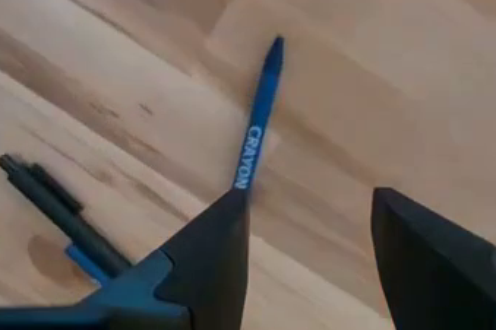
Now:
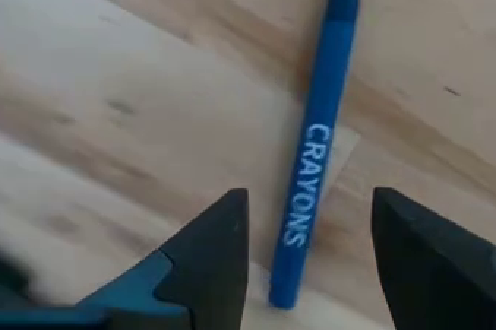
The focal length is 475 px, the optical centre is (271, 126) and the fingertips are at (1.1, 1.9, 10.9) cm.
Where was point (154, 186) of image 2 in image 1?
[159, 156]
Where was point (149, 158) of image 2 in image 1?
[158, 139]
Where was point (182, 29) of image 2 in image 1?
[185, 68]
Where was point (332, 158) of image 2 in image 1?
[263, 147]
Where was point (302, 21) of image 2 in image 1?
[251, 70]
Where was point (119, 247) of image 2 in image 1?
[135, 192]
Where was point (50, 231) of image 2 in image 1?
[97, 178]
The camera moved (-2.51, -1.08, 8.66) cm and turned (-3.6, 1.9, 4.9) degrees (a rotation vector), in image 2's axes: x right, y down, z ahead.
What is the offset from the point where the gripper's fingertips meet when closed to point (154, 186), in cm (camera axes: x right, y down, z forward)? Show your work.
Same point in image 1: (159, 156)
Lens distortion: small
Without the rotation = (159, 156) rotated by (3.6, -1.9, -4.9) degrees = (144, 136)
Shift in y = 136 - 186 = -50 px
Pixels from centre = 136 - 126 = 10 px
Depth = (focal length * move down - pixels from centre * move ahead) / shift = (475 * (-1.08) - 10 * 8.66) / (-50) = (-513 - 86.6) / (-50) = -599.6 / (-50) = 12.0 cm
Right of the camera = (x - centre x) * depth / focal length = (154 - 271) * 12.0 / 475 = -3.0 cm
Down from the camera = (y - centre y) * depth / focal length = (186 - 126) * 12.0 / 475 = 1.5 cm
Offset = (right, down, depth) - fingertips = (-3.0, 1.5, 12.0) - (1.1, 1.9, 10.9) = (-4.1, -0.4, 1.1) cm
Would closing now pinch that exact spot? maybe
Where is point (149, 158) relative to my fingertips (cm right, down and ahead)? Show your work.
Same point in image 1: (158, 139)
Lens distortion: small
Without the rotation = (158, 139) rotated by (3.6, -1.9, -4.9) degrees = (142, 120)
Shift in y = 120 - 158 = -38 px
Pixels from centre = 120 - 126 = -6 px
Depth = (focal length * move down - pixels from centre * move ahead) / shift = (475 * (-1.08) - (-6) * 8.66) / (-38) = (-513 - (-51.96)) / (-38) = -461.04 / (-38) = 12.1 cm
Right of the camera = (x - centre x) * depth / focal length = (149 - 271) * 12.1 / 475 = -3.1 cm
Down from the camera = (y - centre y) * depth / focal length = (158 - 126) * 12.1 / 475 = 0.8 cm
Offset = (right, down, depth) - fingertips = (-3.1, 0.8, 12.1) - (1.1, 1.9, 10.9) = (-4.2, -1.1, 1.2) cm
Would closing now pinch that exact spot? maybe
